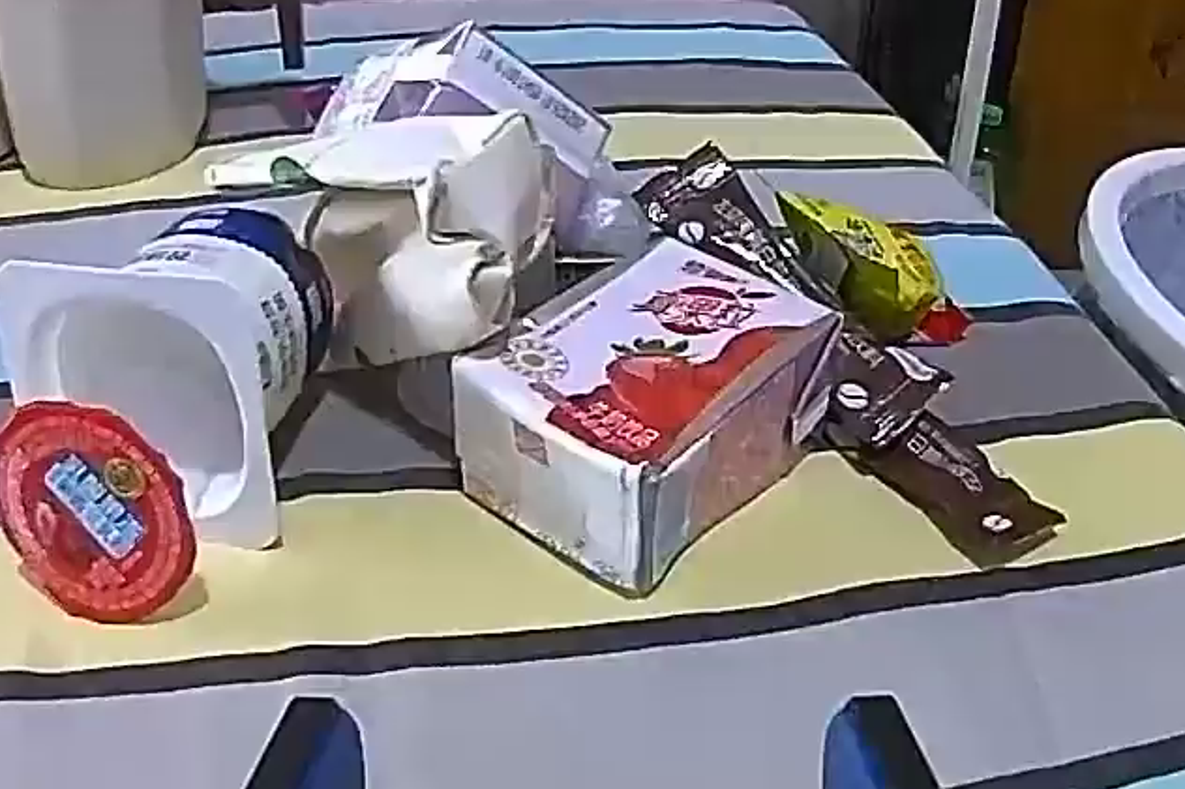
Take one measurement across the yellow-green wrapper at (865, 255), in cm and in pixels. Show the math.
Physical size ≈ 5.6 cm
Opposite edges: (810, 195), (947, 344)
Size in the image = √((947 - 810)² + (344 - 195)²) = 202 px
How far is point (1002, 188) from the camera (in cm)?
123.4
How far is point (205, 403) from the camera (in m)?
0.224
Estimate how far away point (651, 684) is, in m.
0.211
